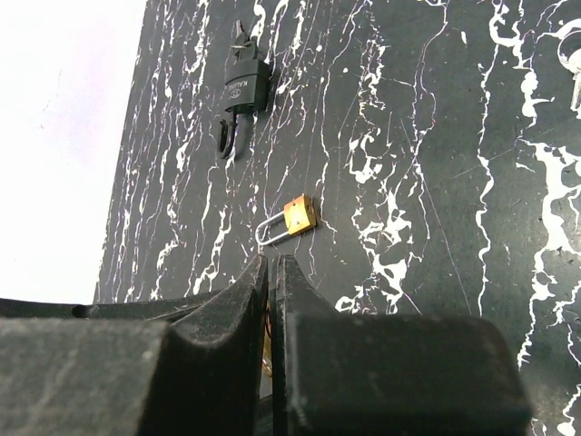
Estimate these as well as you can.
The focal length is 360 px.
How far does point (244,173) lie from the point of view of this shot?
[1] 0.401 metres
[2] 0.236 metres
[1]
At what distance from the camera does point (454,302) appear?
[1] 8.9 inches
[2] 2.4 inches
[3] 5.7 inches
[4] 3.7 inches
[1]
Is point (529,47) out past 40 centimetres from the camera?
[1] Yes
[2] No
[2]
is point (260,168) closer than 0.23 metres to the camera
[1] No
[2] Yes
[1]
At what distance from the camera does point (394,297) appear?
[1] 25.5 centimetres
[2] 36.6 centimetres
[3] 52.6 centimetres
[1]
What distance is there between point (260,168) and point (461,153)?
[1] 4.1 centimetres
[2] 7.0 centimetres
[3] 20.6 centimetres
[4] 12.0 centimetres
[3]
